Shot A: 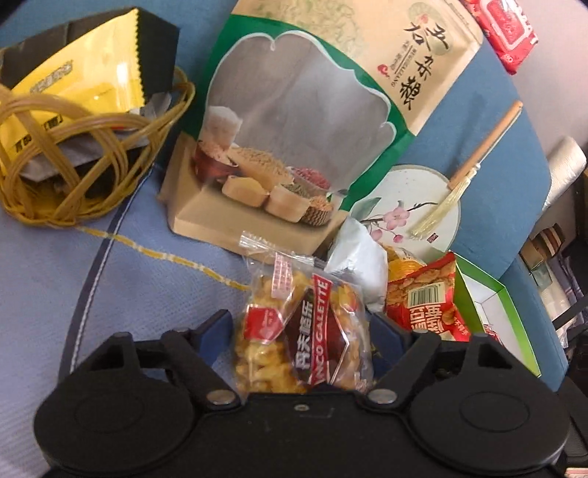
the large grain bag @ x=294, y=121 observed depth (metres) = 0.15
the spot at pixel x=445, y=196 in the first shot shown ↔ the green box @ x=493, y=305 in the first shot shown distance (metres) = 0.35
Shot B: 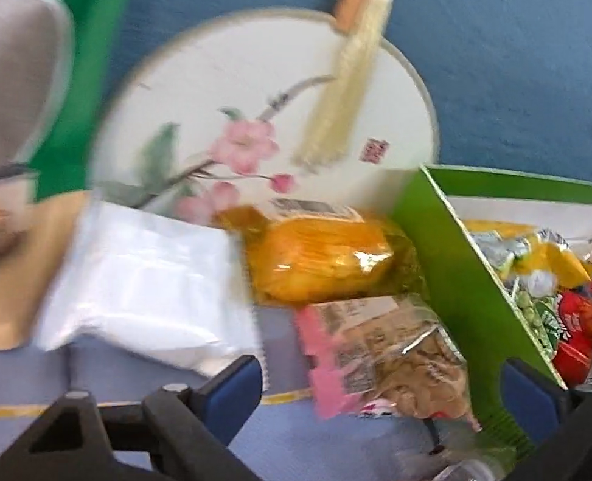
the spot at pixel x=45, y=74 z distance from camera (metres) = 0.14
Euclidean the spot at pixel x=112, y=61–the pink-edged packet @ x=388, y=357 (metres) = 0.18
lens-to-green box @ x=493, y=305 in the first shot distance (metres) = 0.47
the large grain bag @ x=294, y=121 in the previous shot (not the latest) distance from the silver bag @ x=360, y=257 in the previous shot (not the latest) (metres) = 0.13
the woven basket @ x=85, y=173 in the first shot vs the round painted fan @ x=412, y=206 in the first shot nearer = woven basket
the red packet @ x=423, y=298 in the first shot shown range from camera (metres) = 0.21
